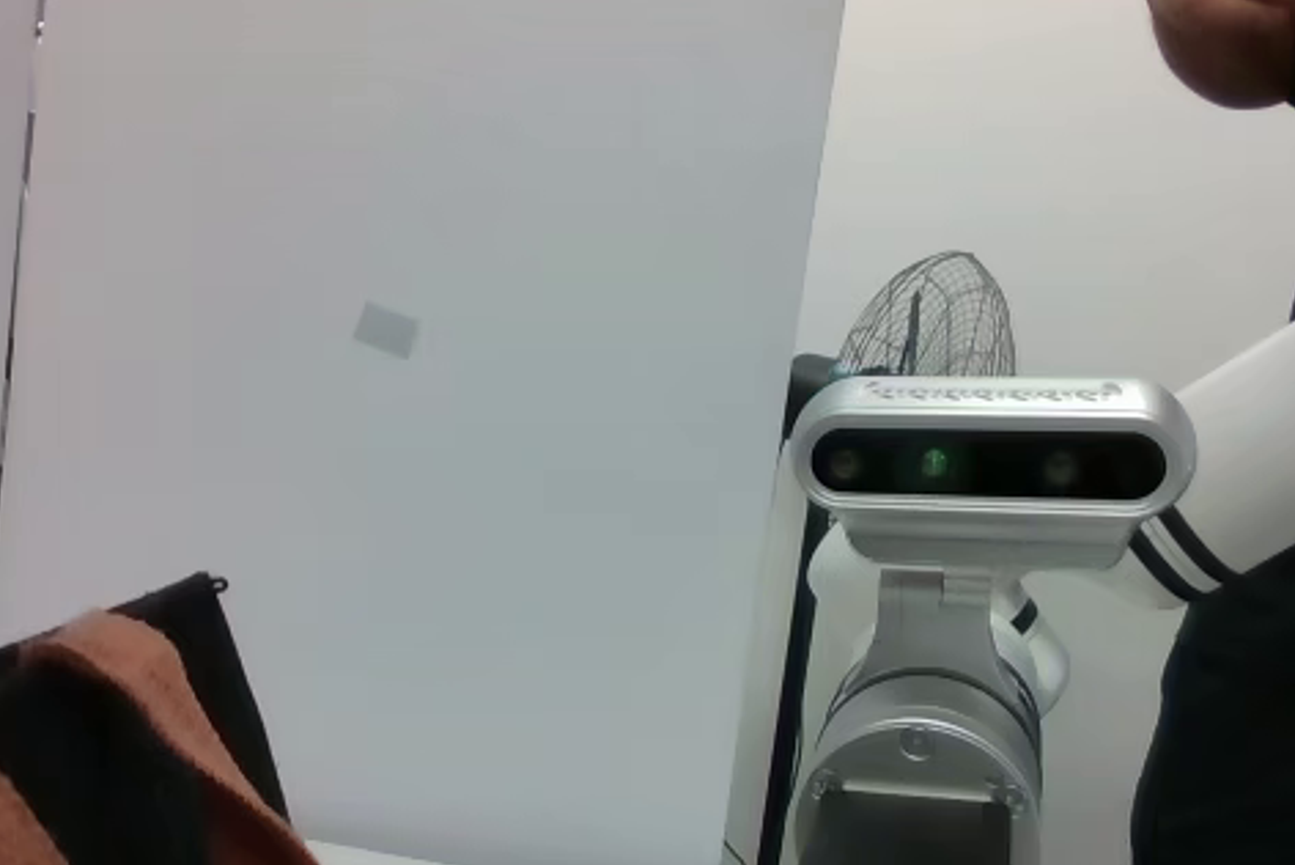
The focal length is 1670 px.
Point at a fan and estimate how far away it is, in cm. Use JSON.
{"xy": [936, 319], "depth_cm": 219.6}
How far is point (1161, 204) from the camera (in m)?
2.12
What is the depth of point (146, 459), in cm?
85.6
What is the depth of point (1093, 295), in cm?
214.9
